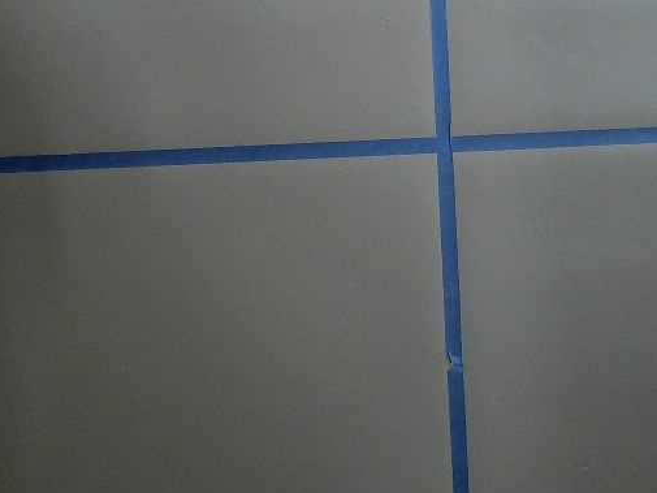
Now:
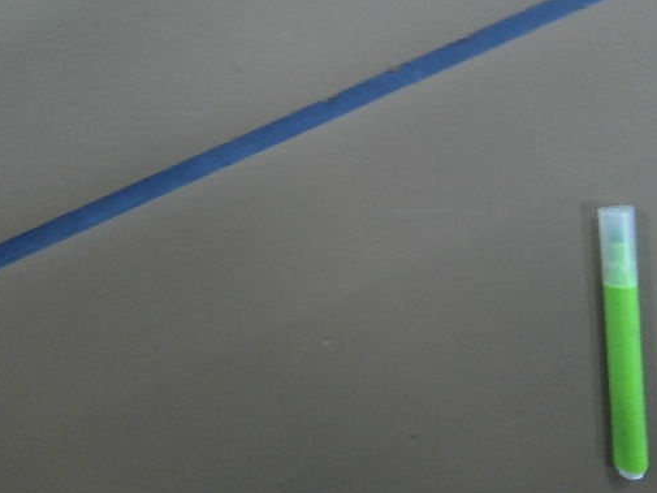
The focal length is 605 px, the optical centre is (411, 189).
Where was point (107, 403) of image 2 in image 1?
[585, 269]
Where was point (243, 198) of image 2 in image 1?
out of view
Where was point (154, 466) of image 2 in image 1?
[595, 328]
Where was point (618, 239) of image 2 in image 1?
out of view
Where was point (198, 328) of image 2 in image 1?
out of view
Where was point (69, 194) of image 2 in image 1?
[627, 117]
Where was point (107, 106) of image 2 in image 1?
out of view
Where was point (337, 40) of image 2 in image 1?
out of view
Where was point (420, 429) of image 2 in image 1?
out of view
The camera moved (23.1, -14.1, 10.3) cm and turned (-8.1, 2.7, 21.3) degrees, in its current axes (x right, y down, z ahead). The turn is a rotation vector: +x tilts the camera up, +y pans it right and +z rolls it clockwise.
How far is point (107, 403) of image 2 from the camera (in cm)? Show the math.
Match in image 1: (585, 269)
Lens distortion: small
Corrected for the turn = (585, 269) rotated by (8.1, -2.7, -21.3) degrees = (556, 122)
Parallax in x = 556 - 107 = 449 px
Pixels from centre = 556 - 411 = 145 px
Depth = (focal length * move right - pixels from centre * move ahead) / parallax = (605 * 23.1 - 145 * 10.3) / 449 = (13975.5 - 1493.5) / 449 = 12482 / 449 = 27.8 cm
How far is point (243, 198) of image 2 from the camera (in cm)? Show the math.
Match in image 1: out of view, so can't triangulate
Depth by eye: about 27.1 cm
